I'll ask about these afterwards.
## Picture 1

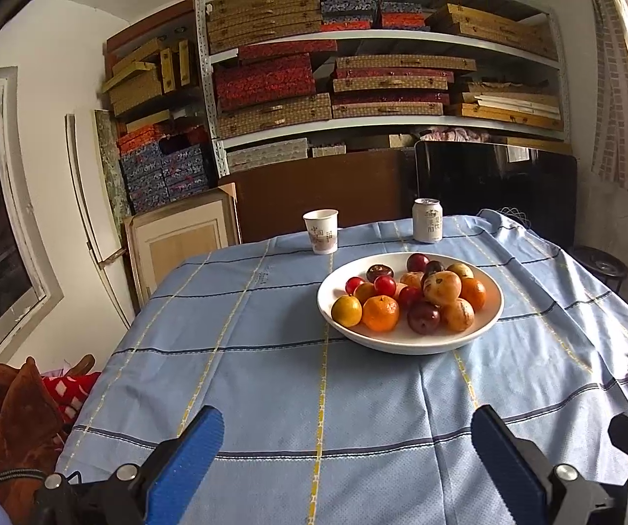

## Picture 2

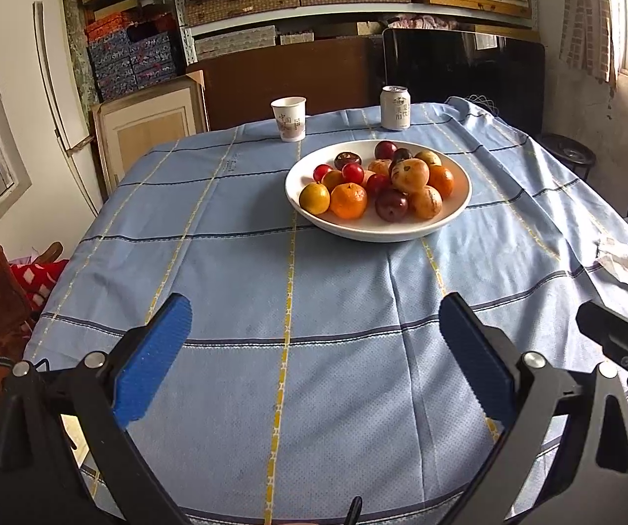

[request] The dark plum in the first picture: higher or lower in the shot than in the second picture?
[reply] lower
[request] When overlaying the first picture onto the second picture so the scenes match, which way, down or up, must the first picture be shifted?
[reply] up
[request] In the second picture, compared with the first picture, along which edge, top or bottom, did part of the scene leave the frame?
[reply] top
